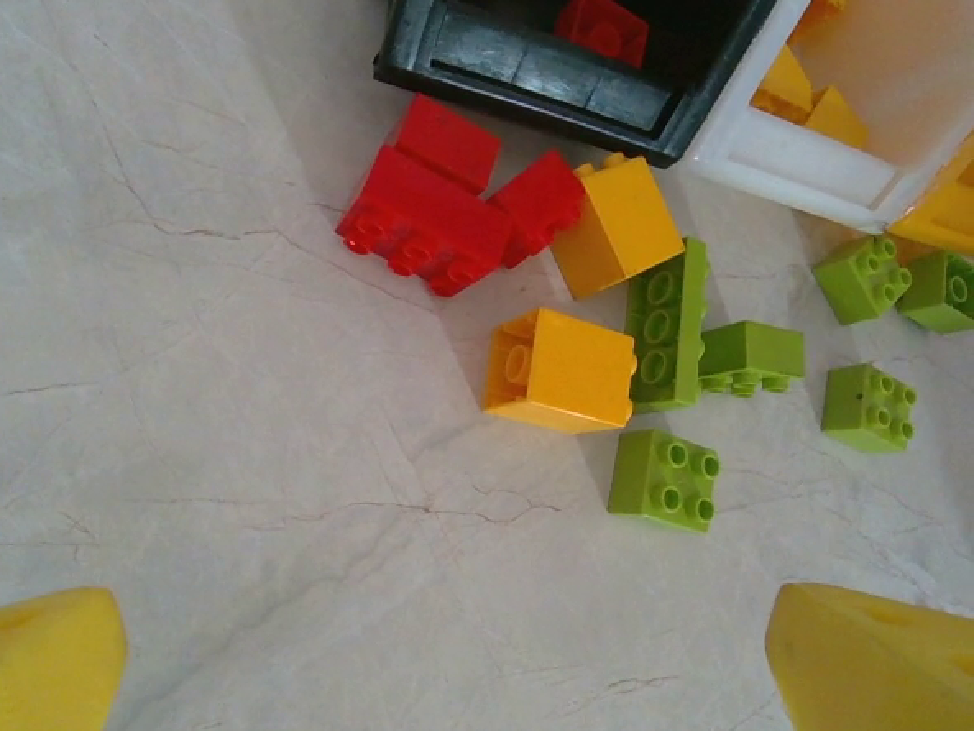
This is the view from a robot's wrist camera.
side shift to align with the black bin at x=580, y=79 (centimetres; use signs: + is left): -4.8
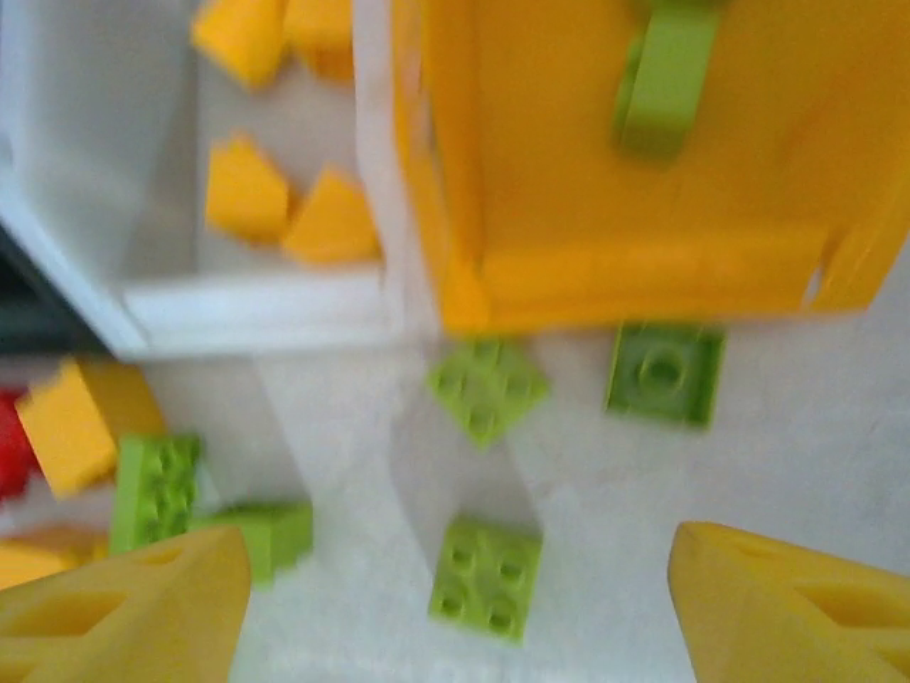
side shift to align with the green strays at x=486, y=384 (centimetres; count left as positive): -1.1
